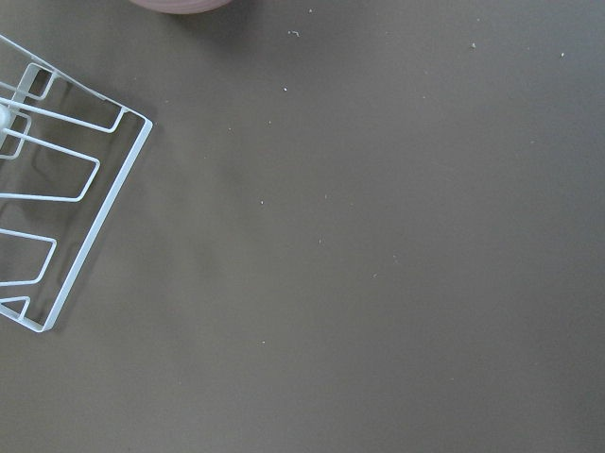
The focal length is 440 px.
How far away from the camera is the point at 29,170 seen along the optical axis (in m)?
0.427

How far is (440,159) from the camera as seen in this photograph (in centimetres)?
40.8

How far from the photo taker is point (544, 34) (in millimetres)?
407

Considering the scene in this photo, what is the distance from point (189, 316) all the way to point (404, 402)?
21.4cm

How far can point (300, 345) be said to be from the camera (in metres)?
0.410

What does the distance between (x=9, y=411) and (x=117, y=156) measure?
0.879ft

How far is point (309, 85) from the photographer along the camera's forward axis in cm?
41.6

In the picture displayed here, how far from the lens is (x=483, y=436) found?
399 mm

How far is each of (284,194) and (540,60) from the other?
0.268 meters

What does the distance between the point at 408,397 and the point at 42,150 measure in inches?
16.57

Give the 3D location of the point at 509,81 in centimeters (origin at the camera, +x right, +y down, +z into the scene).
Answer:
(19.1, -13.7, 40.7)

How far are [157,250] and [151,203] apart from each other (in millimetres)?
46

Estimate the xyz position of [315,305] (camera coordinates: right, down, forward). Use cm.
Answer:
(1.1, 7.1, 41.0)

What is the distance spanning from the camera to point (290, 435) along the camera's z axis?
1.338ft

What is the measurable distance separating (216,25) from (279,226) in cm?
20.3

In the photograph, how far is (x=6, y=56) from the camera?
16.96 inches

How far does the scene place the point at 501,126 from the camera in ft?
1.333

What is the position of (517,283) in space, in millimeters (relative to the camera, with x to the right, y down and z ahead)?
(196, 50, 402)
